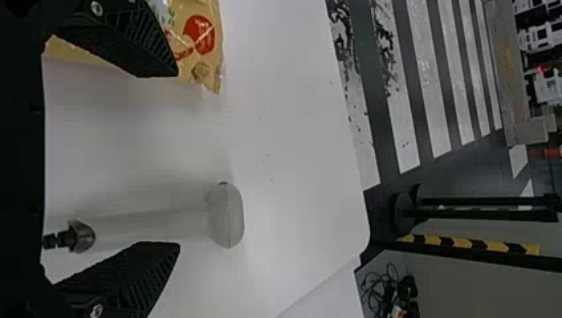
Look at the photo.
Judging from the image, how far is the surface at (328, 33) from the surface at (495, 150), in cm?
Around 514.9 centimetres.

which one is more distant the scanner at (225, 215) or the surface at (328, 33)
The surface at (328, 33) lies farther out.

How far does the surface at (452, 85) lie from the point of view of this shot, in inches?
It's 134.0 inches away.

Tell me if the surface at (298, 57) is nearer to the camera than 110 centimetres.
yes

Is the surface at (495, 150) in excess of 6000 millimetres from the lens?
no

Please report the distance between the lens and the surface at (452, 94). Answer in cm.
Looks like 337.0 centimetres.

